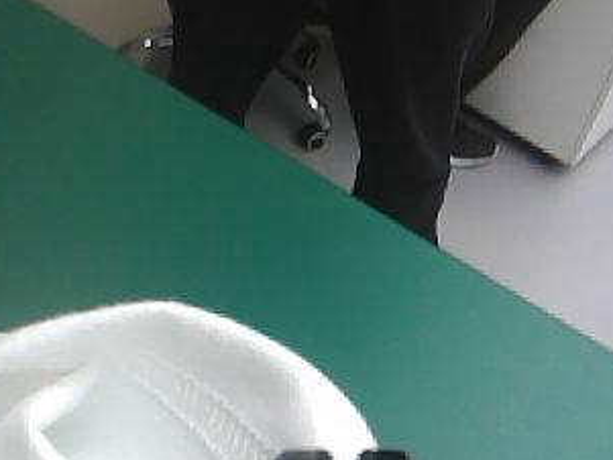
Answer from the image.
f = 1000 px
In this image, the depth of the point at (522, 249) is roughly 1.93 m.
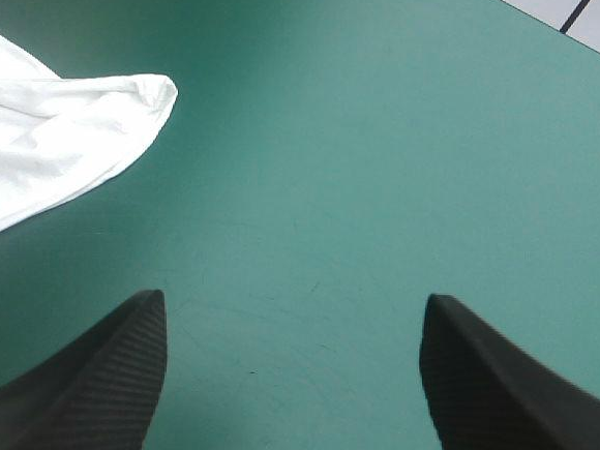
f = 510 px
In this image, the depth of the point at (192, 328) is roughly 0.38 m.
